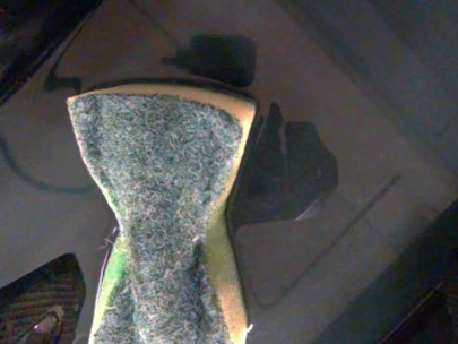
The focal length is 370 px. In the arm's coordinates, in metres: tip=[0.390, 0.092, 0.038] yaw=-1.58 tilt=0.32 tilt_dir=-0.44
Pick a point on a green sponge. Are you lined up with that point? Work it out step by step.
Green sponge: pixel (161, 134)
Spot straight below the gripper: (248, 210)
Error right in the image ≈ -0.028 m
Error up in the image ≈ 0.034 m
Image right, in the arm's axes = (cos(yaw), sin(yaw)) = (cos(-1.58), sin(-1.58)) = (-0.009, -1.000)
Image up, in the arm's axes = (-sin(yaw), cos(yaw)) = (1.000, -0.009)
Move = error right × image right + error up × image up = -0.028 × (-0.009, -1.000) + 0.034 × (1.000, -0.009) = (0.034, 0.028) m
Goal = tip + move = (0.390, 0.092) + (0.034, 0.028) = (0.424, 0.120) m
Length of the move = √(0.034² + 0.028²) = 0.044 m
Lined up (within 0.02 m)? 0.044 ≥ 0.02, so no
